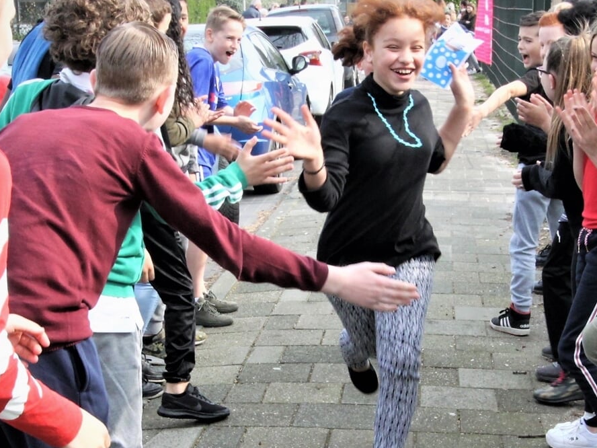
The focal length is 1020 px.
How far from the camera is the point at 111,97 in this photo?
2.77 metres

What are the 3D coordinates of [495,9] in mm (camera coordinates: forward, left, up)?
(23392, -4553, 4971)

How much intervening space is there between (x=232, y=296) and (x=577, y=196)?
3102 millimetres

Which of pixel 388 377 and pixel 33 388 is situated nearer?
pixel 33 388

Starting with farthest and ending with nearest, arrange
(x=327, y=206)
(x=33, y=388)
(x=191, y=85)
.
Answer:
(x=191, y=85) → (x=327, y=206) → (x=33, y=388)

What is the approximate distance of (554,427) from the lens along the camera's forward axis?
14.6 feet

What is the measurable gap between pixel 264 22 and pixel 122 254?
1370cm

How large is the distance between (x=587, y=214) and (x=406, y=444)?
1.30 metres

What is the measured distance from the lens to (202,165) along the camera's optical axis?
246 inches

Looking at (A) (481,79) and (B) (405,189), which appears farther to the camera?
(A) (481,79)

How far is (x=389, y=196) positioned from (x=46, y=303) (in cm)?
153

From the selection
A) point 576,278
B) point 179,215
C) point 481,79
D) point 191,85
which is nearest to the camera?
point 179,215

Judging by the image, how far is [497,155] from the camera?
13.4 meters

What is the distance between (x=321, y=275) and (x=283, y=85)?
8385 mm

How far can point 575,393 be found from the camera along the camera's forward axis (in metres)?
4.79

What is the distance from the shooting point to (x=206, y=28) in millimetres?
7707

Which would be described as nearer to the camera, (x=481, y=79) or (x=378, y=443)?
(x=378, y=443)

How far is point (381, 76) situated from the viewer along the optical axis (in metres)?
3.69

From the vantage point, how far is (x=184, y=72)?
15.8 ft

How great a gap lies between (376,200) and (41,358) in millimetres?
1471

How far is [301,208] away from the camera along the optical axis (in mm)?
10130

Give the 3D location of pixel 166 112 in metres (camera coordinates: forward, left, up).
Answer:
(2.96, 0.37, 0.31)

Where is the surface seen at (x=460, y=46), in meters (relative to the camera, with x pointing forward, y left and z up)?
(4.42, -0.71, 0.78)
